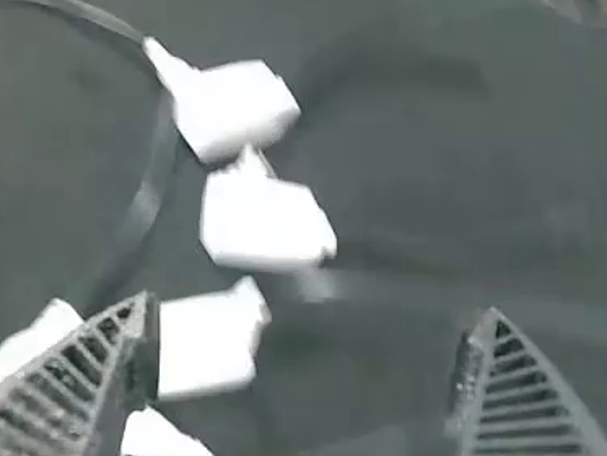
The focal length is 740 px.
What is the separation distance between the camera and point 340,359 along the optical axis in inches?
12.69

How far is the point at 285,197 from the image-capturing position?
347 millimetres

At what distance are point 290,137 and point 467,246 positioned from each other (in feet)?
0.319

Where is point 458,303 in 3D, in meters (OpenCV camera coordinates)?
(0.068, 0.034, 0.345)

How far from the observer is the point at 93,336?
110mm

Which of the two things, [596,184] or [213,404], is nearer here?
[213,404]

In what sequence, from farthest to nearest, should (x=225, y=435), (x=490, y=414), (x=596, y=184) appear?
(x=596, y=184) → (x=225, y=435) → (x=490, y=414)

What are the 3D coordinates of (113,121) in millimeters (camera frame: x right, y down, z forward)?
(-90, -51, 342)

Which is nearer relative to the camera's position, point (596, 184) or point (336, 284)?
point (336, 284)

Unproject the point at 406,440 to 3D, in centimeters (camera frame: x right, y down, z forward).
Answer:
(4.1, 8.6, 31.4)

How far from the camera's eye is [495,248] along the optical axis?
14.18 inches

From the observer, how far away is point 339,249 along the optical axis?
1.126ft

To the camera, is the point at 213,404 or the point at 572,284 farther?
the point at 572,284

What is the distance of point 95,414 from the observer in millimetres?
96

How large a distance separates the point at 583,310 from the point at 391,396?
0.100 metres

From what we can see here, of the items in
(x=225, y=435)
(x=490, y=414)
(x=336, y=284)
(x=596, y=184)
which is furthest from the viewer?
(x=596, y=184)

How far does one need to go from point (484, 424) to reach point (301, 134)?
27.5 cm

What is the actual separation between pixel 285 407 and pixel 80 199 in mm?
126

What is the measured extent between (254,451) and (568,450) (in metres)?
0.219

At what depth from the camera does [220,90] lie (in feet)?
1.182

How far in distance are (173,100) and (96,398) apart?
272 mm

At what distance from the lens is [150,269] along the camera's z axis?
31.8 centimetres

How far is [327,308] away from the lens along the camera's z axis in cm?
33.1
